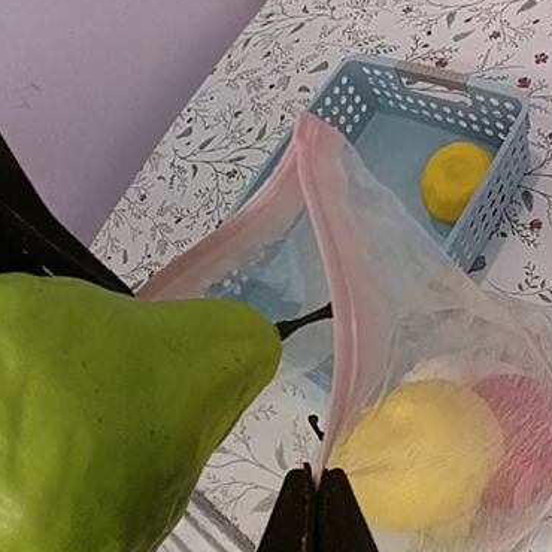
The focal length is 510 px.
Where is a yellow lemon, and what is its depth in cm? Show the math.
Location: (458, 166)
Opposite edges: (430, 213), (471, 144)
Size in the image = √((471 − 430)² + (213 − 144)²) = 80 px
Actual size ≈ 7.0 cm
Distance = focal length × actual size ÷ size in the image = 510 × 7.0 ÷ 80 = 44.6 cm
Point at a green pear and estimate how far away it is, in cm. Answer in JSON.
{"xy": [63, 405], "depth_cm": 7.1}
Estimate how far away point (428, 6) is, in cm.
61.7
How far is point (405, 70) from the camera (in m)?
0.461
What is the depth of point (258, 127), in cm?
65.8
